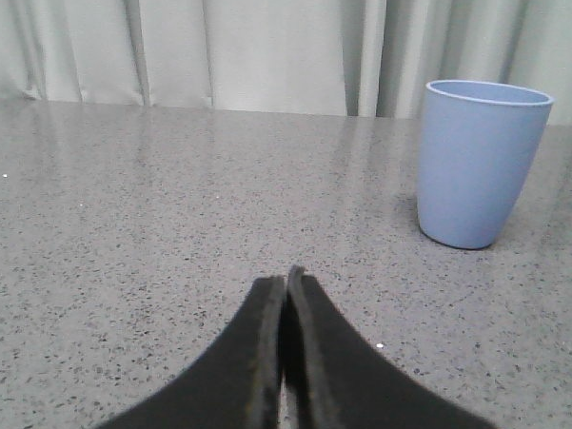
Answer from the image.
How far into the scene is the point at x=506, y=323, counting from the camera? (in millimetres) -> 257 millimetres
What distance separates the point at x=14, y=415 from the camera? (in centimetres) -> 18.7 centimetres
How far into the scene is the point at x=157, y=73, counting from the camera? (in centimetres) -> 63.0 centimetres
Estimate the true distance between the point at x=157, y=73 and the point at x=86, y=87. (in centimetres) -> 10.3 centimetres
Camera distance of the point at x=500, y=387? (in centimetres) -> 21.5 centimetres
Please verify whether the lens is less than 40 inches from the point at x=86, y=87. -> Yes
